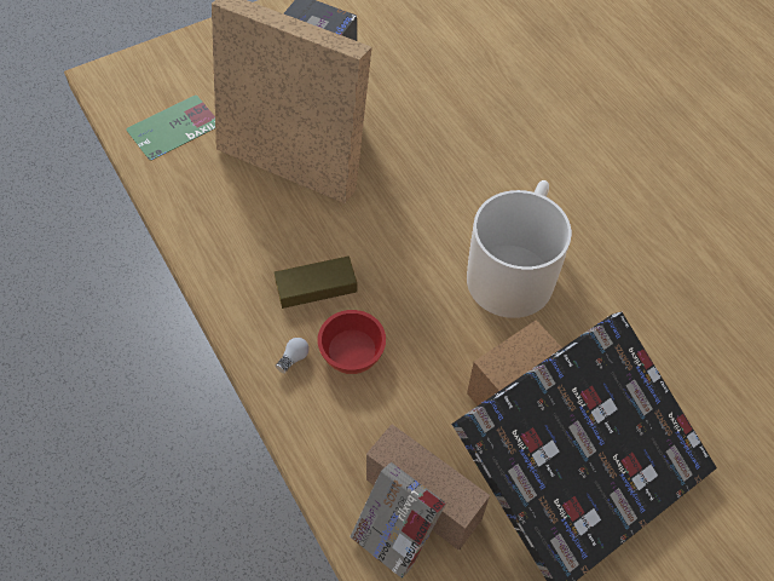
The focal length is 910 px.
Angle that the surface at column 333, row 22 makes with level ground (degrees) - 0 deg
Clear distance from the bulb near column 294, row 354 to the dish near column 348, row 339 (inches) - 0.4 in
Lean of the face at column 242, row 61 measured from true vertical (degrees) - 12 deg
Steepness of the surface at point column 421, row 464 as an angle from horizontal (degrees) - 0 deg
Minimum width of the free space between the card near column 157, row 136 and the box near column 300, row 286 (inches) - 7.9 in
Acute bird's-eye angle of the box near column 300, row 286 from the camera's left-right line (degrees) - 15 deg
